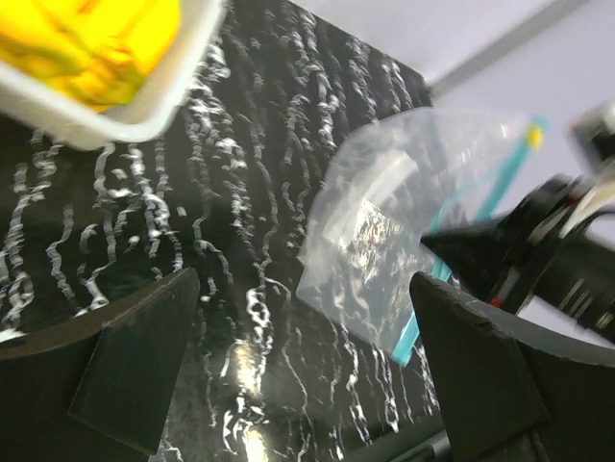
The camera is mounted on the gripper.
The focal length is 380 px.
> Which object, pixel [593, 266] or pixel [163, 170], has more distance to the camera?
pixel [163, 170]
> Between pixel [163, 170] and pixel [593, 266], what's the distance?
382mm
> how far is pixel [306, 72] from pixel [297, 308] in real life
391mm
> Could you estimate how far pixel [557, 299] is from the camera?
236mm
